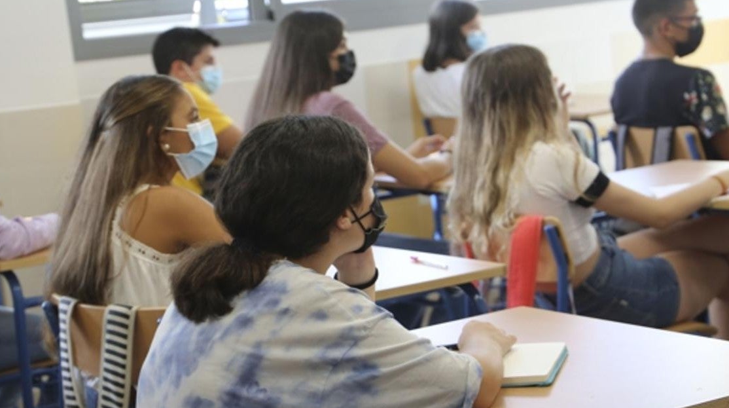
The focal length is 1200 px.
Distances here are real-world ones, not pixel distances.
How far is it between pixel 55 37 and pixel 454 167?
6.89 ft

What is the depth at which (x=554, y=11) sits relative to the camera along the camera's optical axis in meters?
6.88

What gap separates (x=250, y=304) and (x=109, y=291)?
3.26ft

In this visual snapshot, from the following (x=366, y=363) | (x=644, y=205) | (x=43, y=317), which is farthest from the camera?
(x=644, y=205)

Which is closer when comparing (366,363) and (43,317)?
(366,363)

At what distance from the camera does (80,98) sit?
5189 millimetres

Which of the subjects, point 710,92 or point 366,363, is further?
point 710,92

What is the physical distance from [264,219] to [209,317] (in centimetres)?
16

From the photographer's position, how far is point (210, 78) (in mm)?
4880

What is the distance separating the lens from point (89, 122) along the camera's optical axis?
2842mm

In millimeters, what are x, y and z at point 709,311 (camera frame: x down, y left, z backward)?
(356, -1144, -3991)

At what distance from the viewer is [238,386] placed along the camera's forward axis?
1.69 metres

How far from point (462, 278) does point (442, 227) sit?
7.97 feet

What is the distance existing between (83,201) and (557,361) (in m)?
1.20

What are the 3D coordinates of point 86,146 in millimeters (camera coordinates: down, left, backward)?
(-133, 643, -2773)

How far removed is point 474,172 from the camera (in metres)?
3.47

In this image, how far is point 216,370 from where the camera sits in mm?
1708

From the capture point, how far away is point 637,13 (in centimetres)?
500

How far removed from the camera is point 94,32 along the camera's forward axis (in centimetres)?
548

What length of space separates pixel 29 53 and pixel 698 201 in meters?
2.73

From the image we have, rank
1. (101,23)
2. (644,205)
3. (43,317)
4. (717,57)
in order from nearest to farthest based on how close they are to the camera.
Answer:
(43,317) < (644,205) < (101,23) < (717,57)

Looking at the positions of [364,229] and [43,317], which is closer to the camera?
[364,229]

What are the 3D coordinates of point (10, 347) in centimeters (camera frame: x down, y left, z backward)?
(42, 103, -346)
